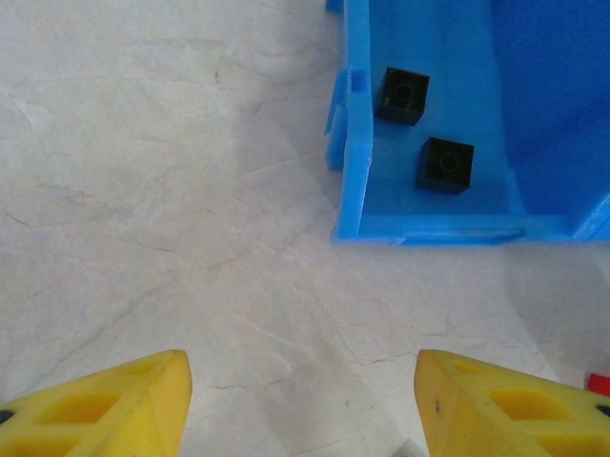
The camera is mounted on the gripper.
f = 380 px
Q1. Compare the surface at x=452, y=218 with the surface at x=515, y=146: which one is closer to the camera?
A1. The surface at x=452, y=218

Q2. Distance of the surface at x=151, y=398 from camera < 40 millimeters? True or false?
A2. False

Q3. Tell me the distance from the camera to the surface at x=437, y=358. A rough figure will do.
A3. Approximately 82 millimeters

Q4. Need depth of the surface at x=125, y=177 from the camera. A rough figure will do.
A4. Approximately 277 millimeters

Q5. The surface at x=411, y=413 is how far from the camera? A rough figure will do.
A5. Approximately 254 millimeters

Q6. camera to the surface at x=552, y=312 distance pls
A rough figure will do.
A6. Approximately 269 millimeters

